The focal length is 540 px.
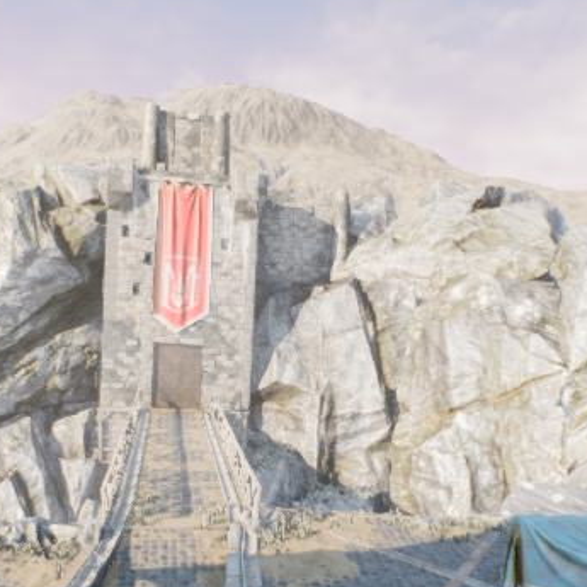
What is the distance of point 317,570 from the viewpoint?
42.6 feet

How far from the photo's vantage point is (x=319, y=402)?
3274 centimetres

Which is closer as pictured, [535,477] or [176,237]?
[535,477]

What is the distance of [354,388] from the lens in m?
32.7

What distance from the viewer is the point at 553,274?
31.5 m

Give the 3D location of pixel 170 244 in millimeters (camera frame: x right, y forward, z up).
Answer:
(-7418, 32291, 2878)

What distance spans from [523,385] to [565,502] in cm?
977

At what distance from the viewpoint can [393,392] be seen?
32549mm

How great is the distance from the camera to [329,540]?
585 inches

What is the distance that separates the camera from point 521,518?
8.95 m

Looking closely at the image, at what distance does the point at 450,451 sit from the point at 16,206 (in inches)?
1107

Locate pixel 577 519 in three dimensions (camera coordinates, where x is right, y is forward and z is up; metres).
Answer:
(4.56, 8.99, -3.69)

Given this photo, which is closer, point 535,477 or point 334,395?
point 535,477

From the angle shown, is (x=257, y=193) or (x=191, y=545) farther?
(x=257, y=193)

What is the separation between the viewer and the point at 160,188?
1279 inches

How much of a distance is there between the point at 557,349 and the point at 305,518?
16930 mm

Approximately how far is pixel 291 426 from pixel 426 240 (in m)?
14.4

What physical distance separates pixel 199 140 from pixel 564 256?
24.1m

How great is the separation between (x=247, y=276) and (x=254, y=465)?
11504 mm

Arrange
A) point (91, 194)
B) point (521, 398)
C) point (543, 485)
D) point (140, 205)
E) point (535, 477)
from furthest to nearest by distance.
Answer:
point (91, 194)
point (140, 205)
point (521, 398)
point (535, 477)
point (543, 485)

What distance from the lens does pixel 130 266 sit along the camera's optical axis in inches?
1260

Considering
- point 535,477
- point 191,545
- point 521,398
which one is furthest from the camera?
point 521,398

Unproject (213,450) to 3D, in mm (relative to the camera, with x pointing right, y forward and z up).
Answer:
(-3555, 23155, -6880)
